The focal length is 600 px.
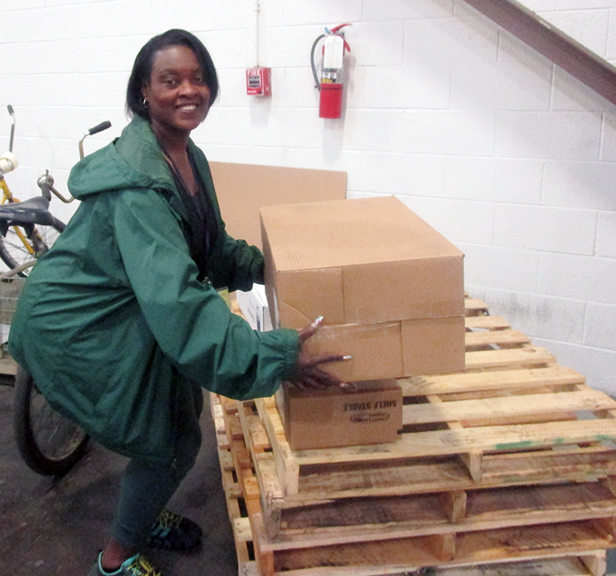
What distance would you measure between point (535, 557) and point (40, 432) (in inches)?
74.4

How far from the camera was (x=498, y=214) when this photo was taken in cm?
269

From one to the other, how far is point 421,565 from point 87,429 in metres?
0.88

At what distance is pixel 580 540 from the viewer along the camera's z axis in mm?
1512

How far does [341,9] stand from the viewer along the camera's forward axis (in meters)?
2.67

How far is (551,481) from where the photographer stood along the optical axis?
4.83ft

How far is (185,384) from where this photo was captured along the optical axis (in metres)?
1.56

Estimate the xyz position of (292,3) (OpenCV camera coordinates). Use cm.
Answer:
(-7, -131, 275)

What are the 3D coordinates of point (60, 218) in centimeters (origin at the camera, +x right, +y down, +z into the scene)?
(-149, -42, 358)

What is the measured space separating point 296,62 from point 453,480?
211 centimetres

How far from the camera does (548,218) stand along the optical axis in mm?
2607

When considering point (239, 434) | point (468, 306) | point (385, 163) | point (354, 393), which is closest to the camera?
point (354, 393)

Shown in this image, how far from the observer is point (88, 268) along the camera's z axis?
1406mm

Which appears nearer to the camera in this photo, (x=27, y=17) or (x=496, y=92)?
(x=496, y=92)

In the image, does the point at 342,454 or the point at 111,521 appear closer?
the point at 342,454

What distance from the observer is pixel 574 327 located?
8.80 ft

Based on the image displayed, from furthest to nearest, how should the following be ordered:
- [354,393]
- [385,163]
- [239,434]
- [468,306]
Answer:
[385,163] → [468,306] → [239,434] → [354,393]

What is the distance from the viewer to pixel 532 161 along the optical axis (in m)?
2.56

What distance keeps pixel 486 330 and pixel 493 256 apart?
65 centimetres

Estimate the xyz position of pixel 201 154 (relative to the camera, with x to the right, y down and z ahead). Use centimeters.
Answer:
(-30, -38, 168)

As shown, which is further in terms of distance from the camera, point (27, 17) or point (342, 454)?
point (27, 17)

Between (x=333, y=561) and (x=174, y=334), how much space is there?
0.71 metres

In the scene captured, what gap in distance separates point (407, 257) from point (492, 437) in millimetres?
534
